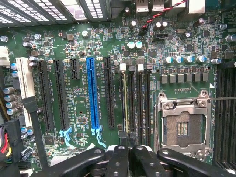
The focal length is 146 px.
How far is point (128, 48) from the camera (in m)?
0.181
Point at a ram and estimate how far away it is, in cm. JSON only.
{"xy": [126, 103], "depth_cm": 18.9}
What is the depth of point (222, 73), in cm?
18.4
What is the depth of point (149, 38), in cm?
18.0
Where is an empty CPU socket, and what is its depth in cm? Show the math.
Pixel: (183, 127)
Opposite edges: (165, 129), (200, 129)
Span in pixels = 200 - 165 = 35 px
Actual span ~ 4.8 cm
Distance from the camera = focal length * actual span / span in pixels = 146 * 4.8 / 35 = 20.0 cm
